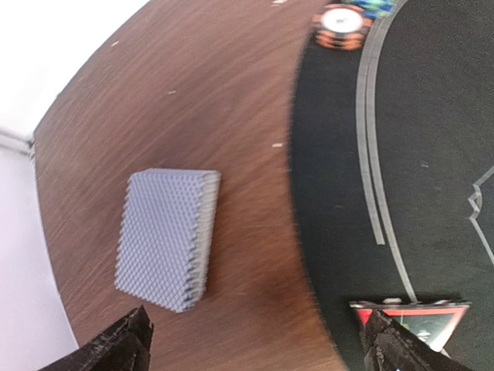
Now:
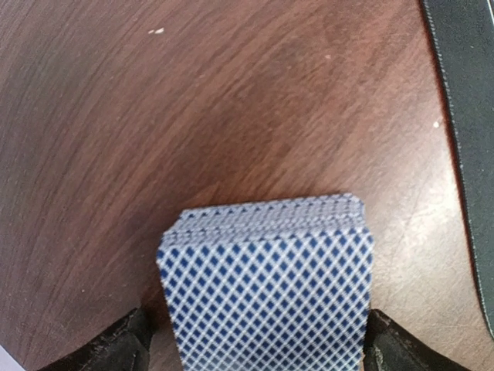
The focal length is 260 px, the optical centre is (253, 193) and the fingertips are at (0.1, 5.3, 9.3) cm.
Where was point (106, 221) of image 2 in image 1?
[126, 165]
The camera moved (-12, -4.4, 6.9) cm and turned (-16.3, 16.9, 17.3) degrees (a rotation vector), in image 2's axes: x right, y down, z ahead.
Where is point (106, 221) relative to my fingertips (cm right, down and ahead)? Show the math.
In image 1: (126, 165)
Lens distortion: too large to triangulate
Estimated depth ≈ 8.9 cm
Right of the camera ≈ -5.6 cm
Down from the camera ≈ 1.1 cm
From the fingertips = (right, down, depth) - fingertips = (-5.6, 1.1, 8.9) - (0.1, 5.3, 9.3) = (-5.7, -4.2, -0.4) cm
Is that point where the fingertips would close? no
